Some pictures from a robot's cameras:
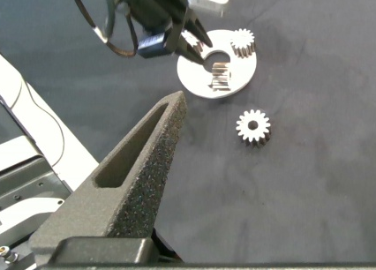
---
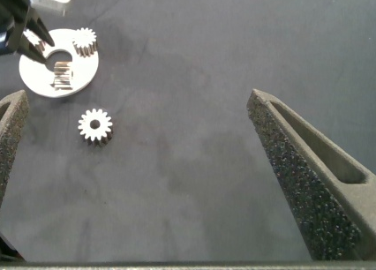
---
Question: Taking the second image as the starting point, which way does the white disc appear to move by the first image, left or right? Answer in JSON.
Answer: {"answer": "right"}

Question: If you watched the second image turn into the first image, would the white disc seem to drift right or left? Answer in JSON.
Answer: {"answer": "right"}

